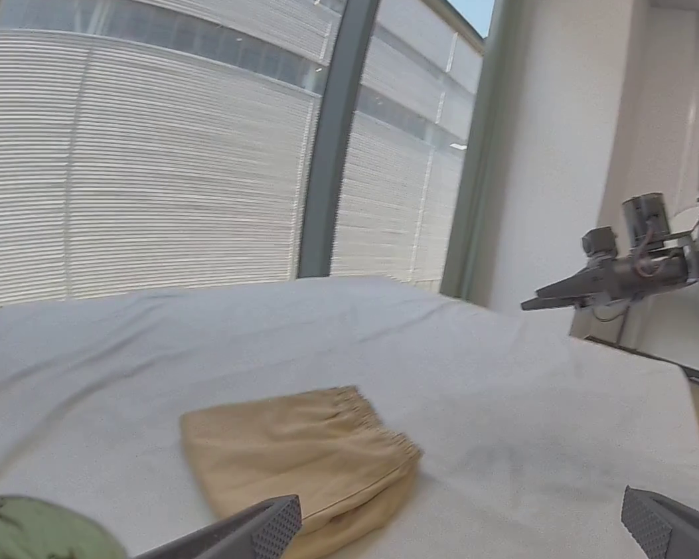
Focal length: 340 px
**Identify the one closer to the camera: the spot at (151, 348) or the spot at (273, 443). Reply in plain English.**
The spot at (273, 443) is nearer the lens.

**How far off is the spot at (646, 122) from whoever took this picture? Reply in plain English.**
Roughly 6 feet from the viewpoint.

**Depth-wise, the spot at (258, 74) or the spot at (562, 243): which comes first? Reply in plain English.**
The spot at (258, 74), it seems.

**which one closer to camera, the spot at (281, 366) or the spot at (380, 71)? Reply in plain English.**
The spot at (281, 366) is closer.

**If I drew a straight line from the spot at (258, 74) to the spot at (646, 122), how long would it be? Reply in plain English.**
It comes to 8 feet.

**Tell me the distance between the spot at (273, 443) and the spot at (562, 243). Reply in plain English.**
Approximately 7 feet.

